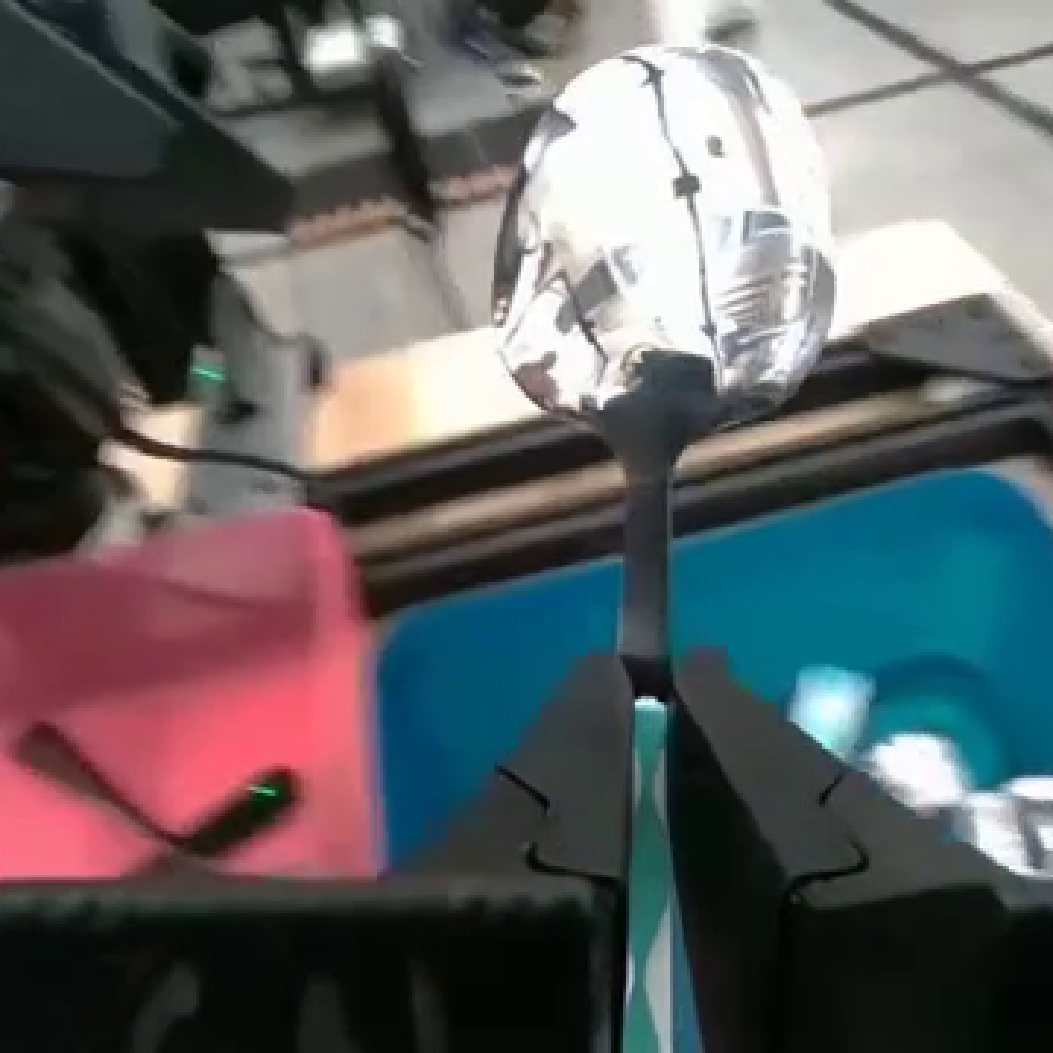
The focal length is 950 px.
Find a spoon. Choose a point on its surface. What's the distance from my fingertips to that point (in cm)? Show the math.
Where the fingertips would meet: at (640, 693), depth ≈ 10.9 cm
Spoon: at (662, 296), depth ≈ 10.1 cm
Ahead = object depth − fingertip depth = 10.1 − 10.9 = -0.8 cm
Right of the fingertips ≈ 0.2 cm
Down from the fingertips ≈ -4.4 cm
Distance = √(ahead² + right² + down²) = √((-0.8)² + 0.2² + (-4.4)²) = 4.5 cm
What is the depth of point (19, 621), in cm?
31.9
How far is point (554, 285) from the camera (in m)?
0.105
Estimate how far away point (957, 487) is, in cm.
27.4
